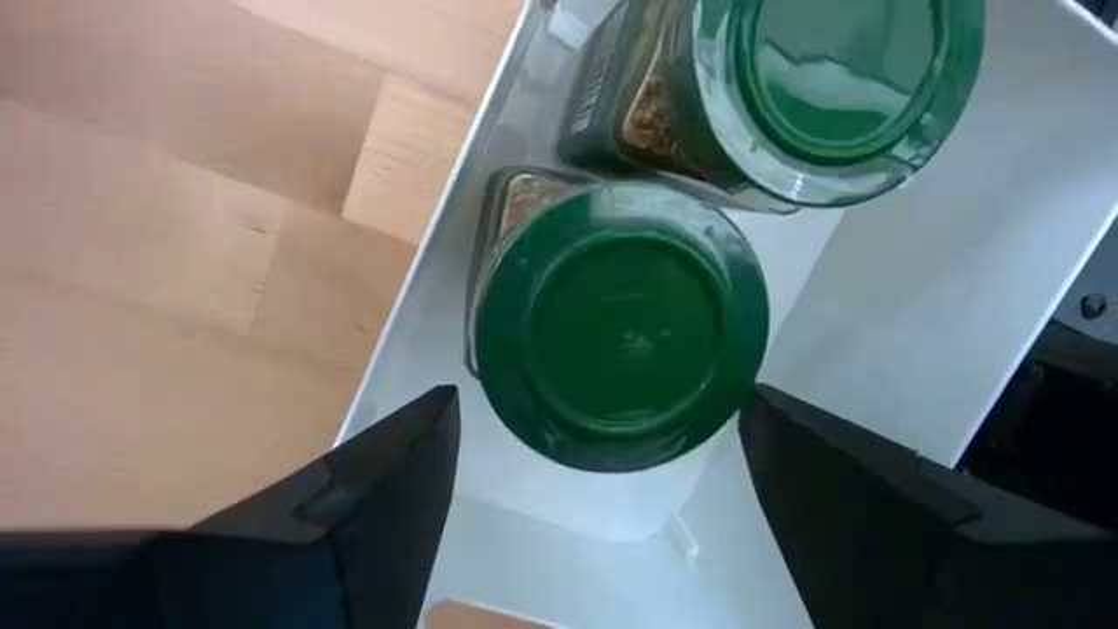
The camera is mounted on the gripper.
Query: The green-lidded jar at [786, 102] stays where it is. Does the green lid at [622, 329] need to move up or down in the image to get there?
A: up B: down
Result: A
Query: Is the measured width of the green lid below 2 centimeters?
A: Yes B: No
Result: B
Query: Choose right or left: which way should the green-lidded jar move to be centred horizontally in this photo?
A: right B: left
Result: B
